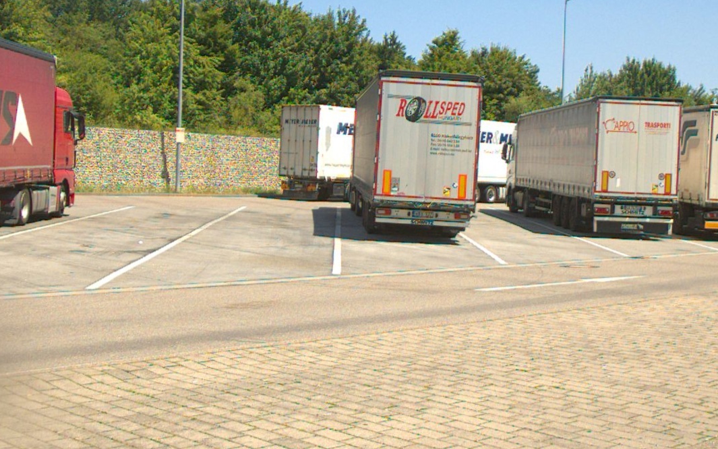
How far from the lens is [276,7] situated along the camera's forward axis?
58334 mm

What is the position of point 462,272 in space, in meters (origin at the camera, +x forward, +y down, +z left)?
(19.70, 0.83, -1.87)

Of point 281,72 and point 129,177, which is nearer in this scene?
point 129,177

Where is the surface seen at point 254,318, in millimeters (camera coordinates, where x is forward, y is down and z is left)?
(12193, 998, 1167)

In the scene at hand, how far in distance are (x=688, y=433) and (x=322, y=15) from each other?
56708mm

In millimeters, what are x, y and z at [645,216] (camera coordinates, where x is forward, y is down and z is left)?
(32291, -217, -8502)

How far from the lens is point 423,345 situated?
9498 millimetres

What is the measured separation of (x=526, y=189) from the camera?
43070 mm

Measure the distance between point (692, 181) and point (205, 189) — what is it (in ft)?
76.2

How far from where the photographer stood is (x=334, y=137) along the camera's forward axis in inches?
1894

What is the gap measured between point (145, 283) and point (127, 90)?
34.6m

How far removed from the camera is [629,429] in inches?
269

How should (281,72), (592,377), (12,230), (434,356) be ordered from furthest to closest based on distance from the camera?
(281,72), (12,230), (434,356), (592,377)

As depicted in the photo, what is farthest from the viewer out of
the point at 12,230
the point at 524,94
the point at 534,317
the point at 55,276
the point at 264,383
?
the point at 524,94

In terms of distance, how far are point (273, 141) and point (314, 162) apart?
6.09 meters

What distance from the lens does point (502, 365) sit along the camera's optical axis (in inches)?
340

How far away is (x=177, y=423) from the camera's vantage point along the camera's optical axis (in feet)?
20.9

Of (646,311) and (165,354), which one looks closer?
(165,354)

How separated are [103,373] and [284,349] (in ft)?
5.67

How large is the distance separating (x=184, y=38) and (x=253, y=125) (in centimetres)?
608

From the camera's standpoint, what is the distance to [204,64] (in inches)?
2093

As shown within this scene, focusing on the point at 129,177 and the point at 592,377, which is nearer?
the point at 592,377

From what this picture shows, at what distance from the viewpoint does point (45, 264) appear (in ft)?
59.7
